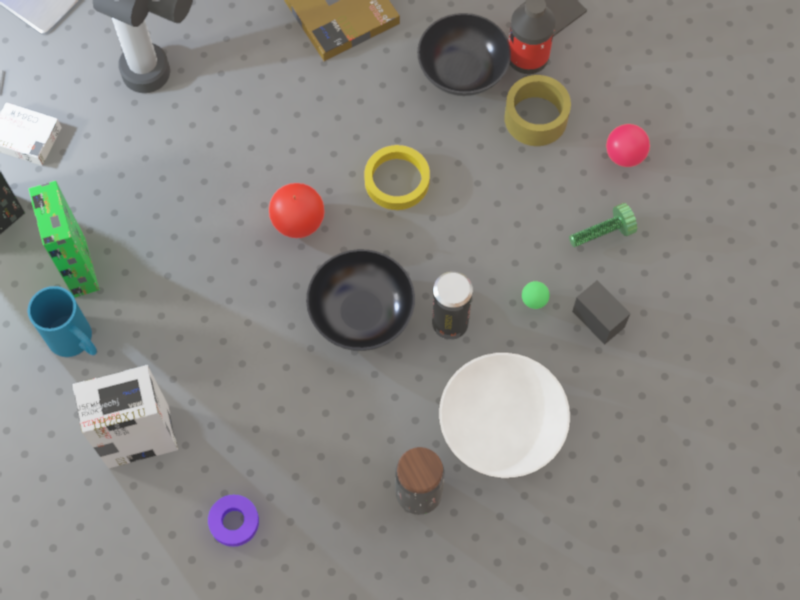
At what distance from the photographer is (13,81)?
7.088ft

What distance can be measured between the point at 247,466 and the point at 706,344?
0.681 meters

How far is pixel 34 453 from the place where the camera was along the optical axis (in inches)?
76.00

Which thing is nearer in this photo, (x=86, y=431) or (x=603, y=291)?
(x=86, y=431)

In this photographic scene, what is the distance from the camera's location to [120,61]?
213.3cm

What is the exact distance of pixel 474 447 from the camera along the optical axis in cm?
192.3

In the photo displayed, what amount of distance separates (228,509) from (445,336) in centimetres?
39.3

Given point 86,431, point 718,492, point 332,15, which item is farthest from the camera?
point 332,15

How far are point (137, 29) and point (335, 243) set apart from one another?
428 millimetres

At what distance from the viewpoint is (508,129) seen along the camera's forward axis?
2.119 meters

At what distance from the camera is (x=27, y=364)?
1981 mm

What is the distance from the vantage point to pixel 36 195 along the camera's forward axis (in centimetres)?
187.6

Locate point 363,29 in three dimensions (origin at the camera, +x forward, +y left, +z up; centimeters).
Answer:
(216.7, 5.8, 42.6)

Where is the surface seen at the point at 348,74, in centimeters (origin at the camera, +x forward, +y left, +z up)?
(216.3, 8.1, 35.5)

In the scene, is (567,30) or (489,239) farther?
(567,30)

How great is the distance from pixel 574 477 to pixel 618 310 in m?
0.244

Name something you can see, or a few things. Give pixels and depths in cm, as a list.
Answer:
- box (63, 239): 185.1 cm

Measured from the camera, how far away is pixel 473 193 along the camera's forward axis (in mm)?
2083
